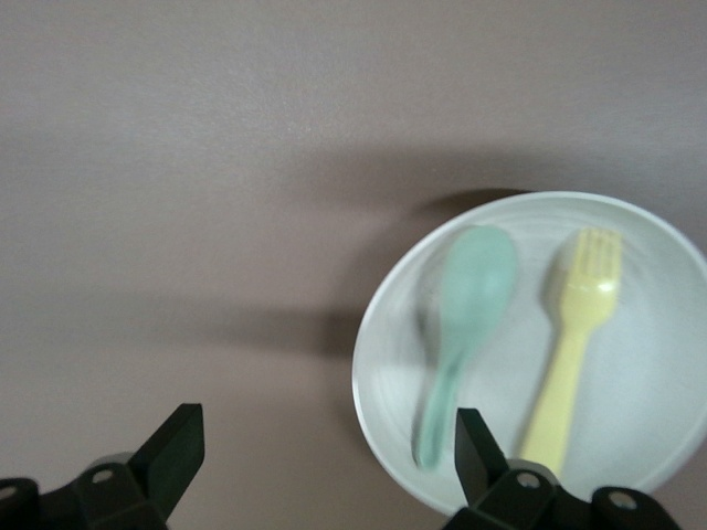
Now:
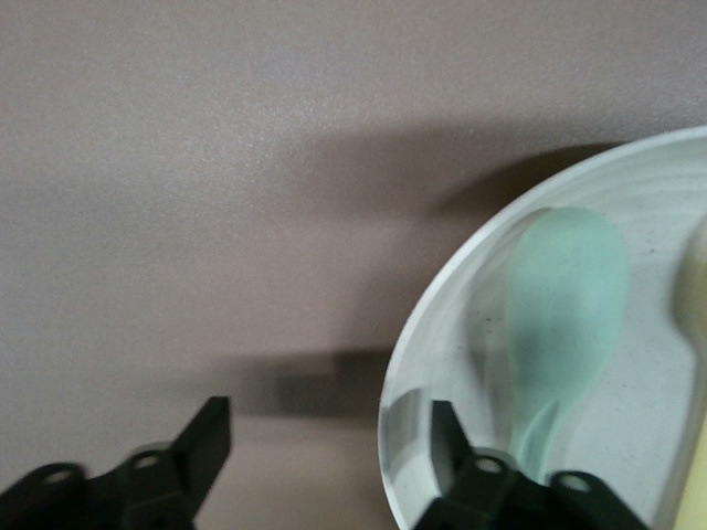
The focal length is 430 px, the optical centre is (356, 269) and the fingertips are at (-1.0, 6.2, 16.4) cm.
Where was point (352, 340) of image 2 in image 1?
[340, 296]
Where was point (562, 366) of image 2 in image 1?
[471, 326]
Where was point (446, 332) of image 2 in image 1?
[403, 298]
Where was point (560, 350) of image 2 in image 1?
[470, 312]
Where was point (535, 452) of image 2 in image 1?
[449, 377]
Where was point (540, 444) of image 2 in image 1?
[453, 372]
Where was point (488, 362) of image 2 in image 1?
[427, 319]
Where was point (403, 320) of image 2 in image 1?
[376, 286]
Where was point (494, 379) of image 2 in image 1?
[429, 330]
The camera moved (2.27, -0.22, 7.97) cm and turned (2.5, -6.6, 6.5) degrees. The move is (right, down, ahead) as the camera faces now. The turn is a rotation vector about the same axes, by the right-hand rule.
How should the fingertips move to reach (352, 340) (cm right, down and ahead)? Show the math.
Same point in image 1: (340, 296)
Lens distortion: small
With the camera's turn undone = (340, 296) rotated by (-2.5, 6.6, -6.5) degrees = (394, 314)
Parallax in x = 394 − 352 = 42 px
Pixels from centre = 394 − 356 = 38 px
Depth = (focal length × move right − pixels from centre × move ahead) / parallax = (430 × 2.27 − 38 × 7.97) / 42 = (976.1 − 302.86) / 42 = 673.24 / 42 = 16.0 cm
Right of the camera = (x − centre x) × depth / focal length = (352 − 356) × 16.0 / 430 = -0.1 cm
Down from the camera = (y − centre y) × depth / focal length = (340 − 269) × 16.0 / 430 = 2.6 cm
From the fingertips = (right, down, depth) − fingertips = (-0.1, 2.6, 16.0) − (-1.0, 6.2, 16.4) = (0.9, -3.6, -0.4) cm
Between the fingers? no
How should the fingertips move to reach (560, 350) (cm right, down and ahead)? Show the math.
Same point in image 1: (470, 312)
Lens distortion: small
With the camera's turn undone = (470, 312) rotated by (-2.5, 6.6, -6.5) degrees = (531, 316)
Parallax in y = 316 − 350 = -34 px
Pixels from centre = 316 − 269 = 47 px
Depth = (focal length × move down − pixels from centre × move ahead) / parallax = (430 × (-0.22) − 47 × 7.97) / (-34) = (-94.6 − 374.59) / (-34) = -469.19 / (-34) = 13.8 cm
Right of the camera = (x − centre x) × depth / focal length = (560 − 356) × 13.8 / 430 = 6.5 cm
Down from the camera = (y − centre y) × depth / focal length = (350 − 269) × 13.8 / 430 = 2.6 cm
From the fingertips = (right, down, depth) − fingertips = (6.5, 2.6, 13.8) − (-1.0, 6.2, 16.4) = (7.5, -3.6, -2.6) cm
Between the fingers? no
